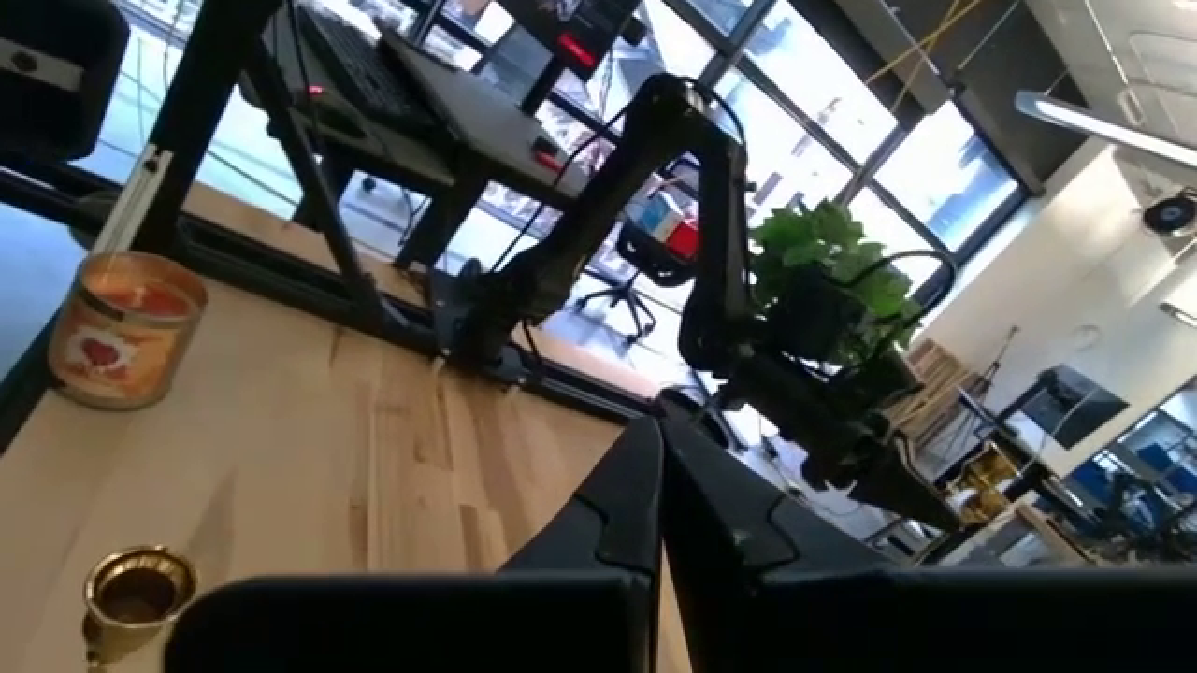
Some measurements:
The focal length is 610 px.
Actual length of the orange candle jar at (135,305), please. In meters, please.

approx. 0.114 m

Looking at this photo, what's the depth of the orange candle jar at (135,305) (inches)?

approx. 16.6 in

